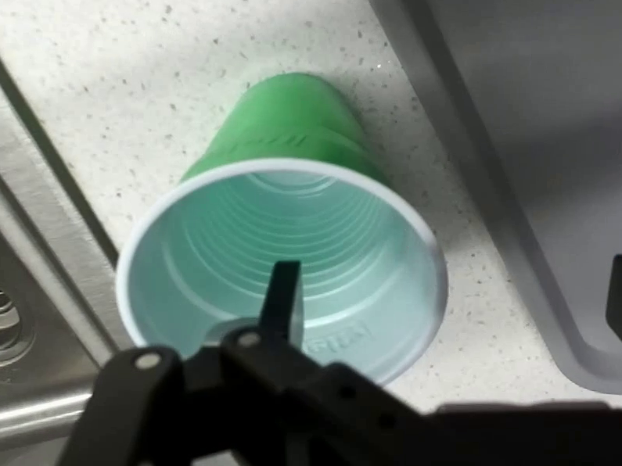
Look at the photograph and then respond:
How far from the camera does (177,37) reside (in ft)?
0.783

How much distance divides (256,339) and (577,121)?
20.9 cm

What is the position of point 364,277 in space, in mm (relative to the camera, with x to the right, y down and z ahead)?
(20, 17, 212)

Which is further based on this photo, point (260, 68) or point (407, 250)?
point (260, 68)

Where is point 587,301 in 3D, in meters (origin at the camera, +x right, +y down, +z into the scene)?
(0.157, 0.039, 0.316)

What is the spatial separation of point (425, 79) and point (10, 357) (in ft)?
1.500

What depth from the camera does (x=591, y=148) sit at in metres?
0.264

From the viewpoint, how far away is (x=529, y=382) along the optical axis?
0.356 m

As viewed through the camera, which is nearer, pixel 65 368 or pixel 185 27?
pixel 185 27

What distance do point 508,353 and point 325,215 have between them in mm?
172

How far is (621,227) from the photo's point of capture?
11.38 inches

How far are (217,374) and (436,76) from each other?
176 mm

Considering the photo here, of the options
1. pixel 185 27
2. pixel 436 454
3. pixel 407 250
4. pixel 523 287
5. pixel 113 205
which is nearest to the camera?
pixel 436 454

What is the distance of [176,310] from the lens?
179 millimetres

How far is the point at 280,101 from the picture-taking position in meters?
0.195

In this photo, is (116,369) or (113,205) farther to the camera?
(113,205)

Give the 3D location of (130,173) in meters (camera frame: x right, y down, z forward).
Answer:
(-0.085, -0.028, 0.274)

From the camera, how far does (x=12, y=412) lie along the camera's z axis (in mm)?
533

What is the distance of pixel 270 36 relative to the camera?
238 mm

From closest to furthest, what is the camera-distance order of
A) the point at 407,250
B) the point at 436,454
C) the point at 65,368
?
the point at 436,454 < the point at 407,250 < the point at 65,368

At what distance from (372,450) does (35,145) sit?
0.776 ft

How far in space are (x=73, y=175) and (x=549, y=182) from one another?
22.9cm

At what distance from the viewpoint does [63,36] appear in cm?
23.9
